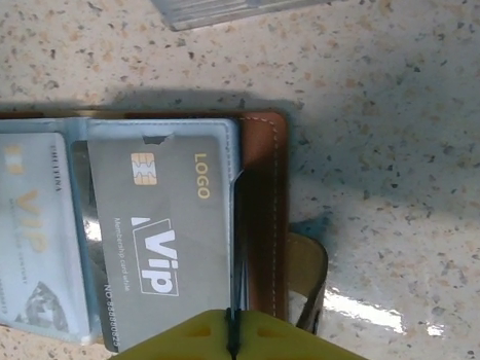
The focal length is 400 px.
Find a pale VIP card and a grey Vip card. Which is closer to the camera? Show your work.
Pale VIP card: pixel (19, 171), depth ≈ 16.0 cm
Grey Vip card: pixel (162, 199), depth ≈ 13.9 cm
Comparison: 13.9 < 16.0
Closer to the camera: grey Vip card
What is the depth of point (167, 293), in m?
0.148
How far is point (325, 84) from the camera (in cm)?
12.5
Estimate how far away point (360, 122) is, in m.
0.125
